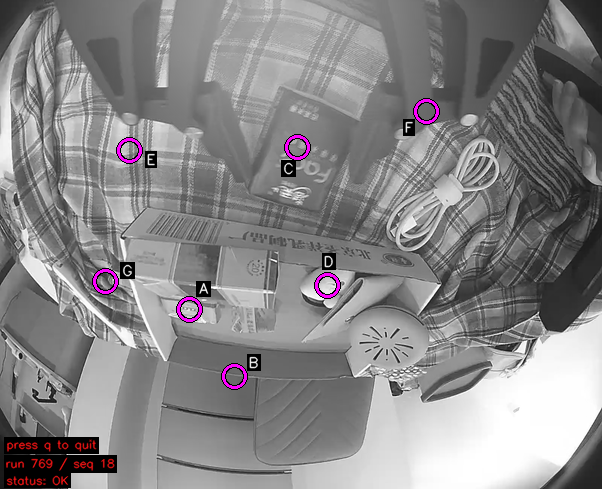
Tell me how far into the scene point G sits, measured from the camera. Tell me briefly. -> Somewhere near 178 millimeters.
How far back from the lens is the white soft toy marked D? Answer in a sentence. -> It's 173 millimeters away.
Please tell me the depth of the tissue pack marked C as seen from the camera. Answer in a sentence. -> It's about 110 millimeters away.
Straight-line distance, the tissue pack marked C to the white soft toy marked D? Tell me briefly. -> Best guess: 105 millimeters.
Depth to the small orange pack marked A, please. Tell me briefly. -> Around 189 millimeters.
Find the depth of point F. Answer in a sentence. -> I'd estimate 61 millimeters.
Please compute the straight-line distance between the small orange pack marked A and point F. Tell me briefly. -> Best guess: 222 millimeters.
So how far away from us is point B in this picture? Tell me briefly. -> Somewhere near 837 millimeters.
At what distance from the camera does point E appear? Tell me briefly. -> 115 millimeters, roughly.
